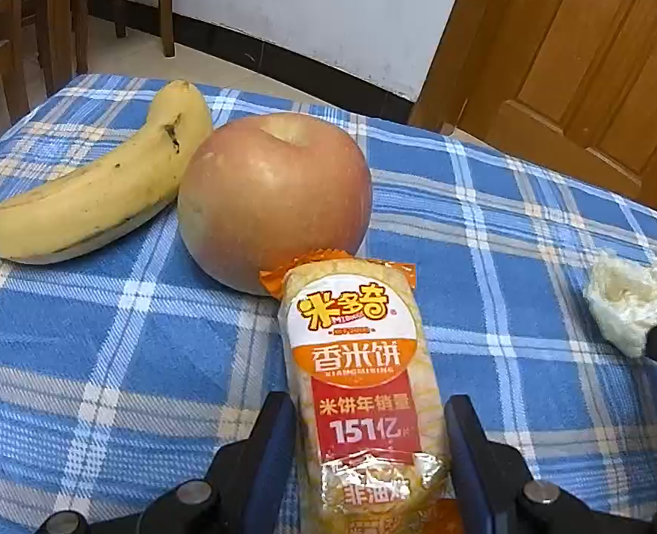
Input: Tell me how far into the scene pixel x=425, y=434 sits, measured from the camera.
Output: 10.5 centimetres
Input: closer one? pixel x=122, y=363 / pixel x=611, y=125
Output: pixel x=122, y=363
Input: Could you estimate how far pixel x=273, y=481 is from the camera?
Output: 9.1 centimetres
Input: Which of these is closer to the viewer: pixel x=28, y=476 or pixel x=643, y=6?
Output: pixel x=28, y=476
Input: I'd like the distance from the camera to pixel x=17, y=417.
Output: 12.1 centimetres
